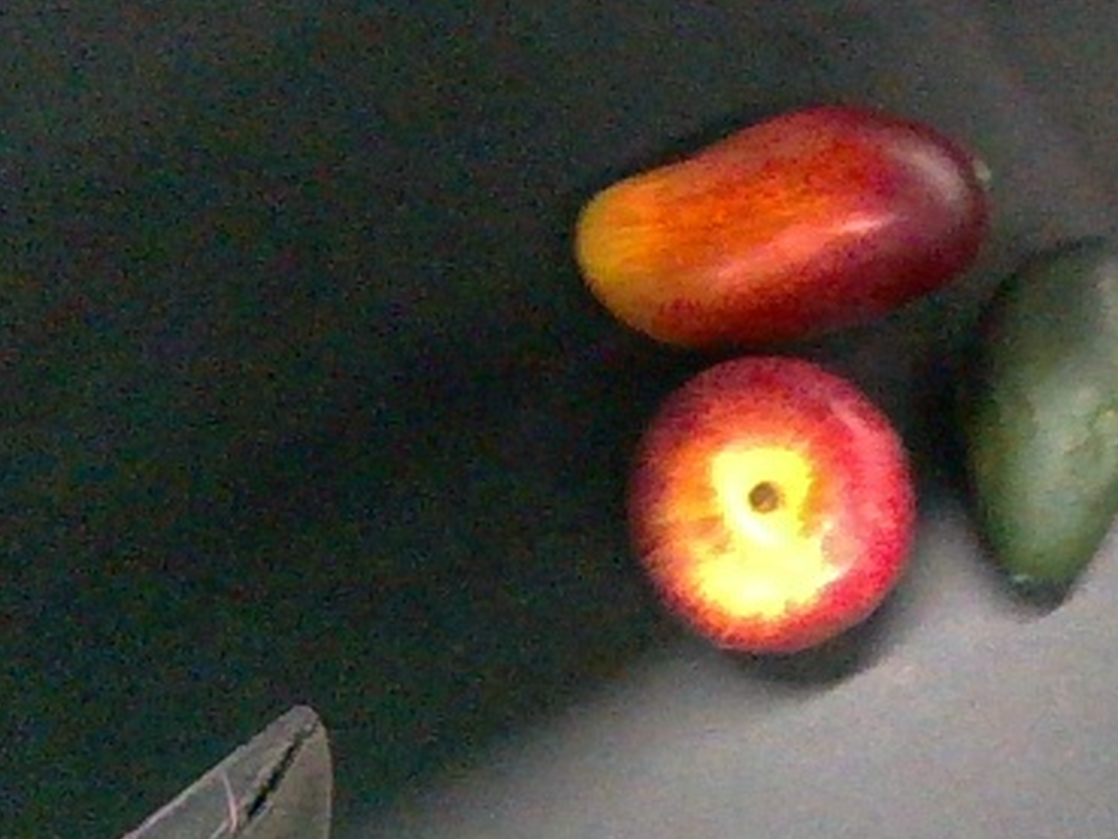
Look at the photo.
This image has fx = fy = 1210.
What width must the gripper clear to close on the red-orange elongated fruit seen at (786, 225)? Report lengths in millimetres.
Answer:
62 mm
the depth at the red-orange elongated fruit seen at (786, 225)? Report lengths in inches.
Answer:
13.0 in
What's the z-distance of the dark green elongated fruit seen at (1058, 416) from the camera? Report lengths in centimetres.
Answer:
31.5 cm
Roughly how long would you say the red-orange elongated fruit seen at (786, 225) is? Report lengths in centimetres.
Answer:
11.8 cm
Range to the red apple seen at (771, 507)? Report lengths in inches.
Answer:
11.8 in
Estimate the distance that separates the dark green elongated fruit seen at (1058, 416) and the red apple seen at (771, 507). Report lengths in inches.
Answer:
3.2 in
